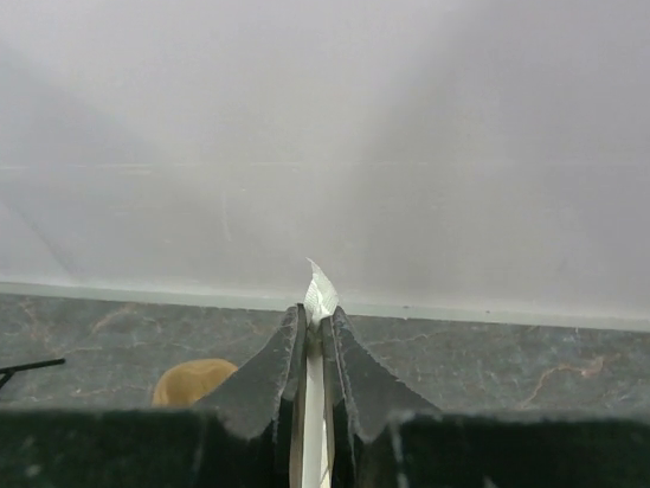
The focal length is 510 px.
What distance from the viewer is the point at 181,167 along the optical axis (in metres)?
0.603

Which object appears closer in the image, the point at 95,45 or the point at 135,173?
the point at 95,45

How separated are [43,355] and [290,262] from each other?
15.59 inches

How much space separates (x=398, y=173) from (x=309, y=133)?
103 mm

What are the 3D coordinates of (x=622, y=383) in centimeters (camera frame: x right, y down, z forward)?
(34.0, 15.9, 58.0)

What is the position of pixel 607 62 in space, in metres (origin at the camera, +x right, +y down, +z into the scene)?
(0.234, -0.151, 0.427)

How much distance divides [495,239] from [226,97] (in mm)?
337

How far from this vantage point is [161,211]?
665mm

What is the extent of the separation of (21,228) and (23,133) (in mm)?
196

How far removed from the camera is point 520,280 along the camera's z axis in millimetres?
632

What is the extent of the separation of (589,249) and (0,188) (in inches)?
29.77

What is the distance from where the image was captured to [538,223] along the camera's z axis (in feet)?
1.849

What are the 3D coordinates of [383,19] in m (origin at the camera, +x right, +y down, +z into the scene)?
(0.049, -0.189, 0.437)

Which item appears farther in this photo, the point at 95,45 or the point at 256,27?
the point at 95,45

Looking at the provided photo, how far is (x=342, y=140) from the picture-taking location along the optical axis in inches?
20.99

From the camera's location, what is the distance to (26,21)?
50.3cm

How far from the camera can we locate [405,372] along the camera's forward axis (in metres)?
0.631

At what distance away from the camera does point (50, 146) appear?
61.9 centimetres

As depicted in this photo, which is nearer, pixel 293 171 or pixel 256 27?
pixel 256 27

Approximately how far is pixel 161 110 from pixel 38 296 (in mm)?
462

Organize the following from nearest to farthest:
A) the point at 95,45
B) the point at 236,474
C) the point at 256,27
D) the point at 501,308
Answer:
the point at 236,474 < the point at 256,27 < the point at 95,45 < the point at 501,308

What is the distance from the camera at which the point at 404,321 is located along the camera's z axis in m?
0.683

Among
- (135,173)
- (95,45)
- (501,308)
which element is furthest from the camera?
(501,308)
